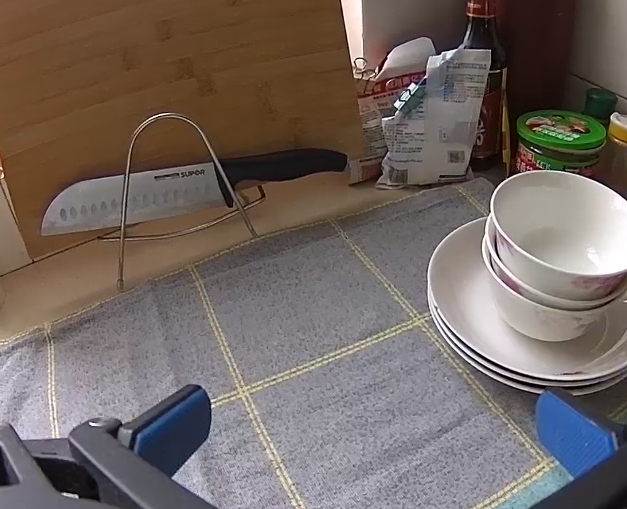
The z-distance from the camera to the bamboo cutting board @ (165,82) is 0.43 m.
The estimated distance from pixel (227,166) to the bamboo cutting board @ (165,82) is 0.10 m.
The camera depth at pixel (117,104) is 0.42 m.
Pixel (376,469) and pixel (117,104) sit about 0.37 m from each other.
Looking through the camera, pixel (617,340) is about 0.32 m away.
The real-world distance between pixel (537,234) and pixel (412,421) is approximately 0.16 m.
Between pixel (195,306) and pixel (376,469), the one that comes first in depth is pixel (376,469).
The range from the camera to pixel (537,234) is 0.34 m.
